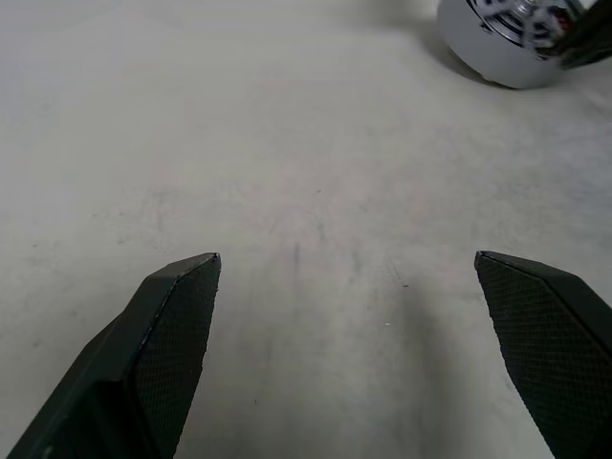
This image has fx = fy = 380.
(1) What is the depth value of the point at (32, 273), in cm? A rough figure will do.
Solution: 10
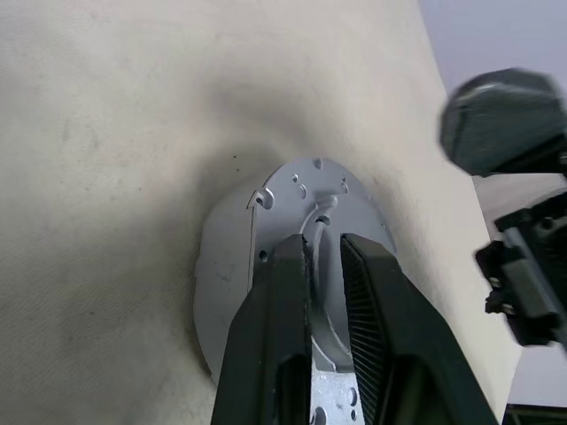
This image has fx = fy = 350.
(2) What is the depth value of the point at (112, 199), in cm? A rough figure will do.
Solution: 11
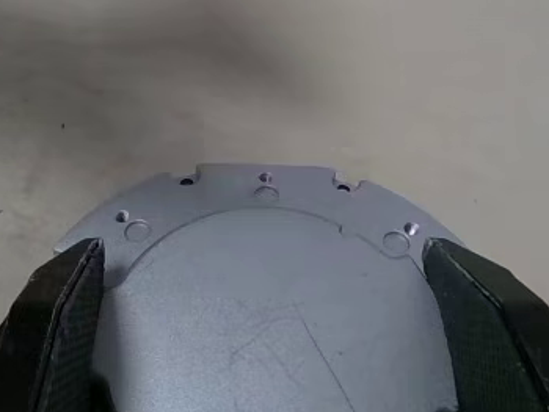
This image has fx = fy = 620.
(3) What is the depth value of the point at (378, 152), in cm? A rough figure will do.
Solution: 15
